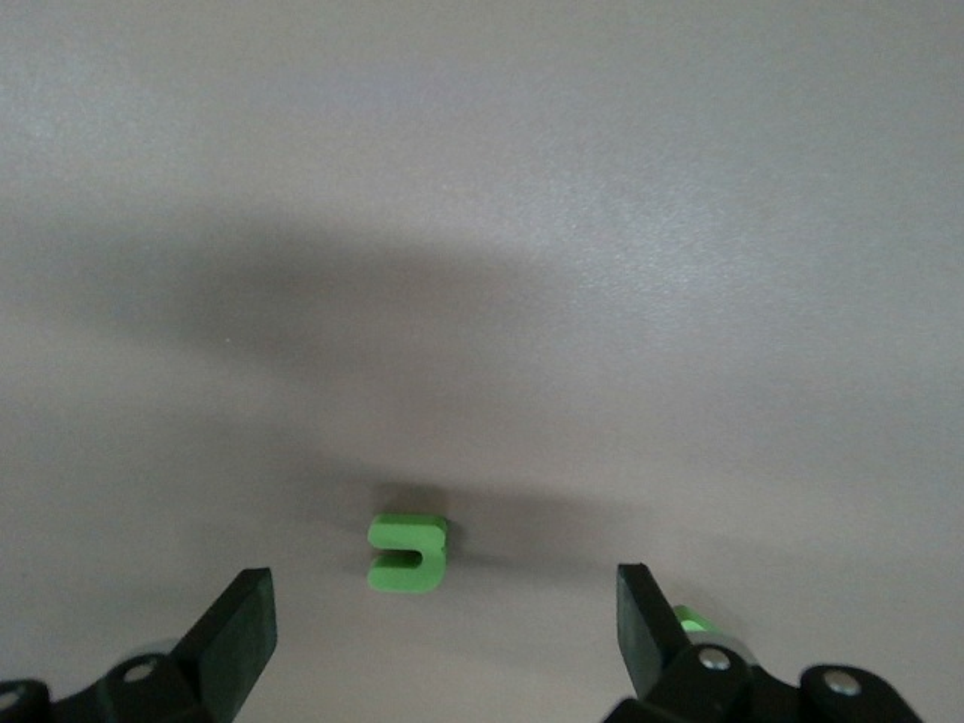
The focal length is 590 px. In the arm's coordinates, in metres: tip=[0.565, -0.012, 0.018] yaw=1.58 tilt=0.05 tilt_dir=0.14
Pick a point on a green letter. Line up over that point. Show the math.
Green letter: pixel (408, 553)
Spot straight below the gripper: (449, 545)
Offset right in the image: about -0.013 m
Offset up in the image: about -0.005 m
Image right, in the arm's axes = (cos(yaw), sin(yaw)) = (cos(1.58), sin(1.58)) = (-0.009, 1.000)
Image up, in the arm's axes = (-sin(yaw), cos(yaw)) = (-1.000, -0.009)
Move = offset right * image right + offset up * image up = -0.013 * (-0.009, 1.000) + (-0.005) * (-1.000, -0.009) = (0.005, -0.013) m
Target = tip + move = (0.565, -0.012) + (0.005, -0.013) = (0.570, -0.025) m
Distance to move = sqrt(0.005^2 + (-0.013)^2) = 0.014 m
Lined up already (within 0.02 m)? 0.014 < 0.02, so yes
